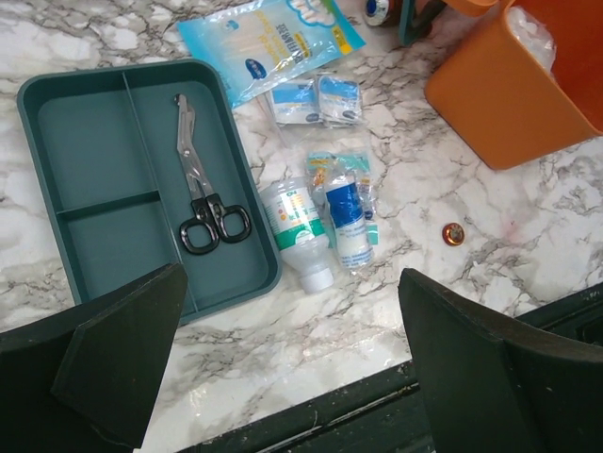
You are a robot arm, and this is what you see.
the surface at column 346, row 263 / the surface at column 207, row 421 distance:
7.0 inches
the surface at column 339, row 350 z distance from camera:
13.8 inches
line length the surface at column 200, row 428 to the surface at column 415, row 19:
17.5 inches
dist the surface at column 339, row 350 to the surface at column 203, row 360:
5.0 inches
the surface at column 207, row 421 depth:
11.9 inches
